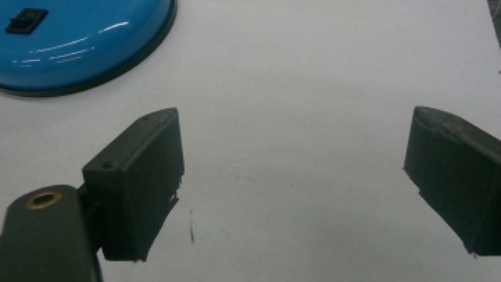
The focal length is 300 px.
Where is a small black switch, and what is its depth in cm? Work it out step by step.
Pixel: (29, 18)
Endpoints: (14, 33), (38, 8)
Apparent size = sqrt((38 - 14)^2 + (33 - 8)^2) = 35 px
True size: about 2.1 cm
Depth = focal length * true size / apparent size = 300 * 2.1 / 35 = 18.0 cm
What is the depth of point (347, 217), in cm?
13.8
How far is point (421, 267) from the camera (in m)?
0.13
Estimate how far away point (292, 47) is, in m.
0.20
